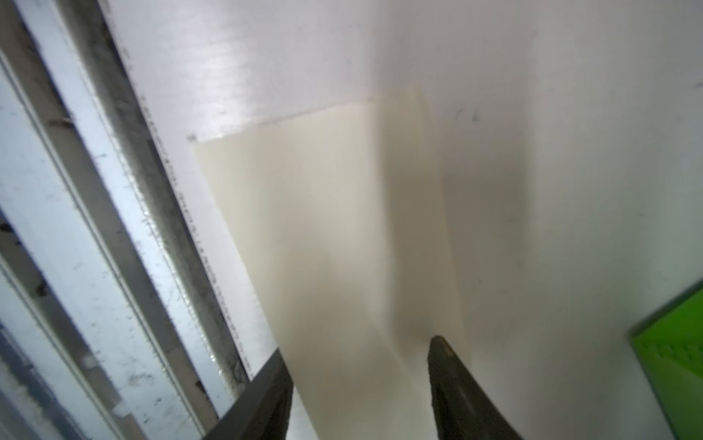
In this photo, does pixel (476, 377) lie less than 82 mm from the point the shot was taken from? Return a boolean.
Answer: false
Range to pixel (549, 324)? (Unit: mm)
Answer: 115 mm
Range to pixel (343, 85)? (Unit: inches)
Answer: 3.0 in
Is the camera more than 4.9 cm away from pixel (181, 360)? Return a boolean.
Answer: true
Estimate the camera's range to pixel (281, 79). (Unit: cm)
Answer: 7.3 cm
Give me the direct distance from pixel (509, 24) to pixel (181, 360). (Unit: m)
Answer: 0.158 m
